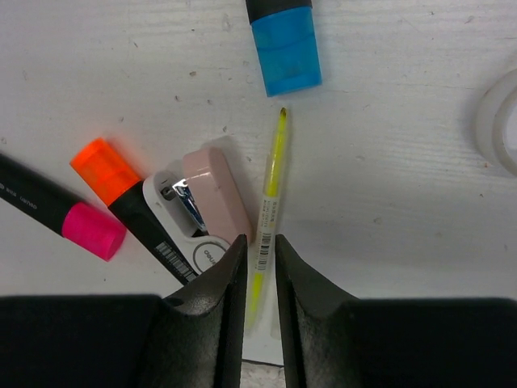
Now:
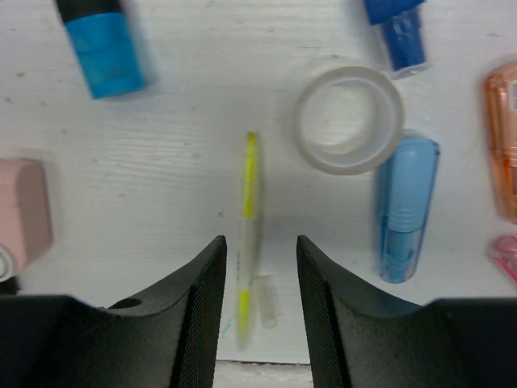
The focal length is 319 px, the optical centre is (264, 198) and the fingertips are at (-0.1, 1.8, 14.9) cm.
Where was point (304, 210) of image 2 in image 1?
[473, 220]
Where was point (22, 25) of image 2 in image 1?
[202, 25]
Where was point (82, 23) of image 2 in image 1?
[269, 20]
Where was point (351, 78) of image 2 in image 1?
out of view
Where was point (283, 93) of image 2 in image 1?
[470, 90]
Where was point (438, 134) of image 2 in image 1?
out of view
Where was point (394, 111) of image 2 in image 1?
out of view
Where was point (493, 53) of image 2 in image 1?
out of view
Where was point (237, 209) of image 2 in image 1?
[394, 216]
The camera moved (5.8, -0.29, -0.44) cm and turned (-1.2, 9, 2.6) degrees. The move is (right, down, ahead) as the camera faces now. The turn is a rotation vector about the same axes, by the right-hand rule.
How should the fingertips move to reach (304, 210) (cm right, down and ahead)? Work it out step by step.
In image 1: (473, 220)
Lens distortion: small
Corrected for the turn = (473, 220) rotated by (1.2, -9, -2.6) degrees = (408, 204)
Shift in x = 408 − 304 = 104 px
Pixels from centre = 408 − 264 = 144 px
Depth = (focal length × move right − pixels from centre × move ahead) ÷ shift = (319 × 5.8 − 144 × (-0.44)) ÷ 104 = (1850.2 − (-63.36)) ÷ 104 = 1913.56 ÷ 104 = 18.4 cm
Right of the camera = (x − centre x) × depth ÷ focal length = (304 − 264) × 18.4 ÷ 319 = 2.3 cm
Down from the camera = (y − centre y) × depth ÷ focal length = (210 − 198) × 18.4 ÷ 319 = 0.7 cm
Offset = (right, down, depth) − fingertips = (2.3, 0.7, 18.4) − (-0.1, 1.8, 14.9) = (2.4, -1.1, 3.5) cm
Would the fingertips close on that exact spot? no
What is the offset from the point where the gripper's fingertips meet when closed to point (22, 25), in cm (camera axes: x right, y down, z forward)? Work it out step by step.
In image 1: (202, 25)
Lens distortion: small
Corrected for the turn = (202, 25) rotated by (1.2, -9, -2.6) degrees = (138, 12)
Shift in x = 138 − 22 = 116 px
Pixels from centre = 138 − 264 = -126 px
Depth = (focal length × move right − pixels from centre × move ahead) ÷ shift = (319 × 5.8 − (-126) × (-0.44)) ÷ 116 = (1850.2 − 55.44) ÷ 116 = 1794.76 ÷ 116 = 15.5 cm
Right of the camera ≈ -12.0 cm
Down from the camera ≈ -8.6 cm
Offset = (right, down, depth) − fingertips = (-12.0, -8.6, 15.5) − (-0.1, 1.8, 14.9) = (-11.9, -10.4, 0.6) cm
Would the fingertips close on that exact spot? no
